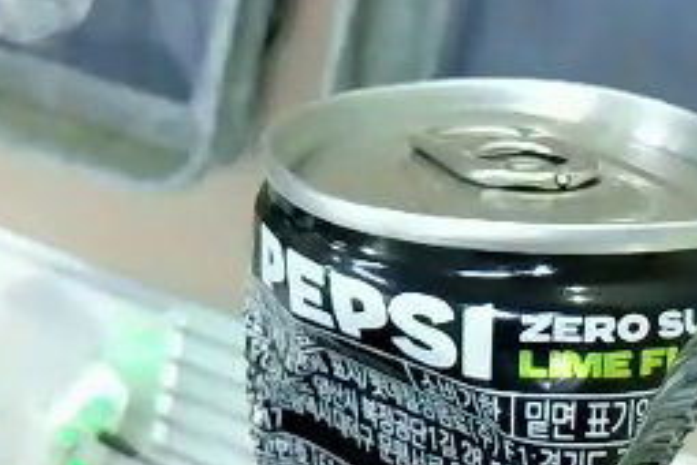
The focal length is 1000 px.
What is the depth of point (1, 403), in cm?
68.5
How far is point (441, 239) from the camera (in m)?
0.079
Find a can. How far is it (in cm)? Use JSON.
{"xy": [512, 266], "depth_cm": 7.9}
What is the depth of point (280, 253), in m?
0.089
